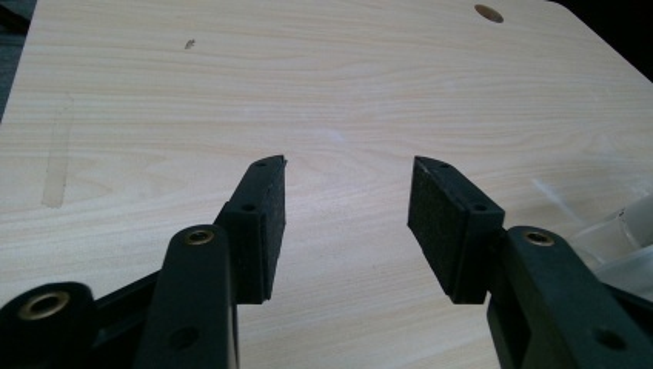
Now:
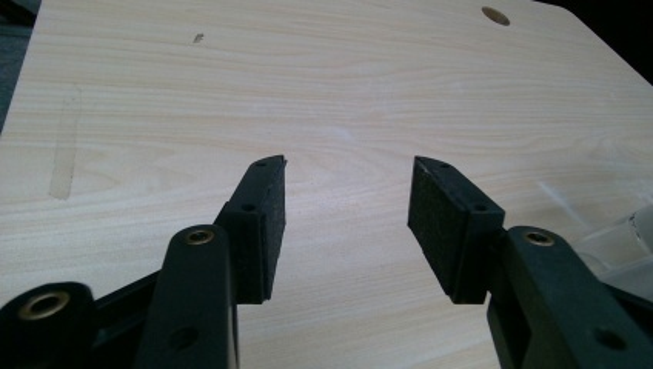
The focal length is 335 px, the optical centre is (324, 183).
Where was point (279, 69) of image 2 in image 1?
[270, 73]
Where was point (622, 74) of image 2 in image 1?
[618, 68]
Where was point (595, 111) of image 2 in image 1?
[589, 106]
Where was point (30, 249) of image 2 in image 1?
[23, 258]
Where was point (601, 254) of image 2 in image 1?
[592, 250]
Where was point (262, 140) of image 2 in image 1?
[253, 144]
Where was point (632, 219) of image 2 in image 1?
[621, 214]
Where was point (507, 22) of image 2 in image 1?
[500, 19]
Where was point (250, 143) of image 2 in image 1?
[241, 148]
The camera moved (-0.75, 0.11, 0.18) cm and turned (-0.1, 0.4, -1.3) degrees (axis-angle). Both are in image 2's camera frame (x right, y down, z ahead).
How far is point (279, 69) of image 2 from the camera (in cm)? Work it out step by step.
In image 1: (270, 73)
Lens distortion: small
With the camera's turn undone = (270, 73) rotated by (0.1, -0.4, 1.3) degrees = (270, 71)
Parallax in x = 270 - 279 = -9 px, too small to triangulate
Depth ≈ 28.5 cm
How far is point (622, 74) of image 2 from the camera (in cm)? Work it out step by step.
In image 1: (618, 68)
Lens distortion: small
With the camera's turn undone = (618, 68) rotated by (0.1, -0.4, 1.3) degrees = (617, 75)
Parallax in x = 617 - 622 = -5 px, too small to triangulate
Depth ≈ 52.0 cm
